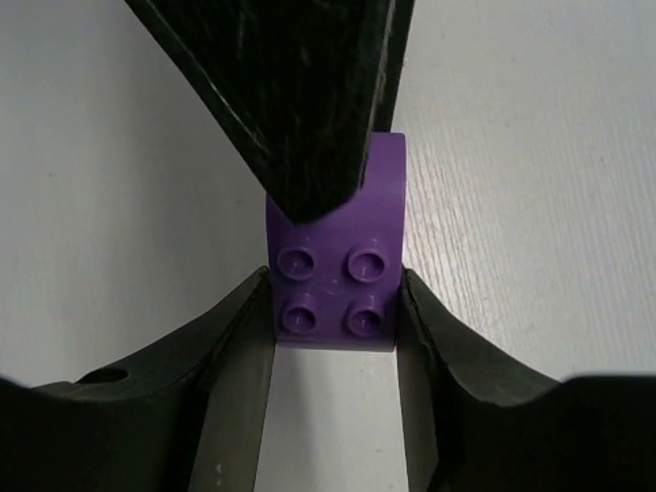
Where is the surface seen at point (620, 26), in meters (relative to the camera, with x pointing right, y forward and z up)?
(0.180, 0.309, 0.135)

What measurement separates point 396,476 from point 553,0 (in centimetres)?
29.0

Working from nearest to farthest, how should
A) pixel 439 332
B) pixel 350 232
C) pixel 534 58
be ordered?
pixel 439 332
pixel 350 232
pixel 534 58

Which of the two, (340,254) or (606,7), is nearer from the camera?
(340,254)

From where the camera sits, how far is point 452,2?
0.309 meters

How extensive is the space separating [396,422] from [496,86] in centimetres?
19.7

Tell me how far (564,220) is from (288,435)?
19.1 cm

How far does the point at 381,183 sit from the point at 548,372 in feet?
0.696

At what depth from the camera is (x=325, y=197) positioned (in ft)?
0.286

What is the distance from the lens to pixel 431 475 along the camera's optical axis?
0.076 m

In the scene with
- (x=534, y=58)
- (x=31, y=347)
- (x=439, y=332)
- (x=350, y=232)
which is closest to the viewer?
(x=439, y=332)

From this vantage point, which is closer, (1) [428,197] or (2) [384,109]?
(2) [384,109]

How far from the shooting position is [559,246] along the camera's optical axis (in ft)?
0.954

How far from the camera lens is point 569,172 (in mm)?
296

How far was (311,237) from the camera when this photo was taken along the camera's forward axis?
119mm

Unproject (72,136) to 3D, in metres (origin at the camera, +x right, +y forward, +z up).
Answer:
(-0.139, 0.294, 0.060)

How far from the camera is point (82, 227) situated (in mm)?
288

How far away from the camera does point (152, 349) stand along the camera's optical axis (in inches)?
3.64

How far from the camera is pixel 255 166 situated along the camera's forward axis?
0.086 meters

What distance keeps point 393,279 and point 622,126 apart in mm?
250

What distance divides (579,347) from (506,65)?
16.7cm

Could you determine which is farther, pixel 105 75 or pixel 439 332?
pixel 105 75

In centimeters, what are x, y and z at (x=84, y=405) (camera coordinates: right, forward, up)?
(-2.0, 4.6, -1.3)
